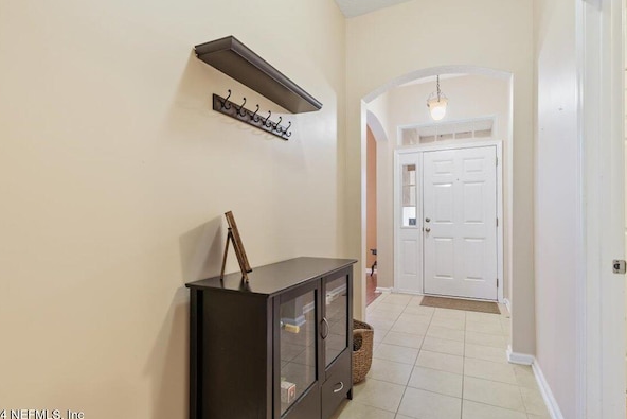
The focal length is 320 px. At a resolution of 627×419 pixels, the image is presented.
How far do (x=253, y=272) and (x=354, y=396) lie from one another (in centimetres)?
113

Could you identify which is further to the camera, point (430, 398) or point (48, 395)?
point (430, 398)

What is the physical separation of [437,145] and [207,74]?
12.8 ft

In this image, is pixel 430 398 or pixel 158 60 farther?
pixel 430 398

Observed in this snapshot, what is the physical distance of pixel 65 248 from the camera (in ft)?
3.08

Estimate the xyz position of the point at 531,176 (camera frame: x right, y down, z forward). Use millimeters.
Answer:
(1690, -256, 2560)

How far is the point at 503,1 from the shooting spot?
268cm

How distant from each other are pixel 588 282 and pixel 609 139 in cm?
61

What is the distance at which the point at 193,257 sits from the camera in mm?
1395

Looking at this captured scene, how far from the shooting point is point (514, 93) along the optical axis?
262cm

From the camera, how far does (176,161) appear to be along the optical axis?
1.32 m

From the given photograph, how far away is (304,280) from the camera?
4.80 feet

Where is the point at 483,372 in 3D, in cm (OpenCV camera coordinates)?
(125, 120, 242)

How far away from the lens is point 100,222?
3.39 ft

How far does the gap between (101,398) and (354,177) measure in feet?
8.38

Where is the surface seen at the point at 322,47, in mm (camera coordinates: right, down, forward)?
(73, -1369, 2732)

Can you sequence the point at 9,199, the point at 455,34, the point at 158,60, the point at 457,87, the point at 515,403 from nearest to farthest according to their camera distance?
the point at 9,199 < the point at 158,60 < the point at 515,403 < the point at 455,34 < the point at 457,87

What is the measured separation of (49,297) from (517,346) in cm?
300

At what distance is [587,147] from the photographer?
142cm

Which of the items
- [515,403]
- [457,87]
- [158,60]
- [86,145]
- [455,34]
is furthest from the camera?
[457,87]

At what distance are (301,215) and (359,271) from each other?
112 cm

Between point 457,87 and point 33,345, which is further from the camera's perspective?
point 457,87

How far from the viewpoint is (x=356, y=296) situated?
3.12 meters
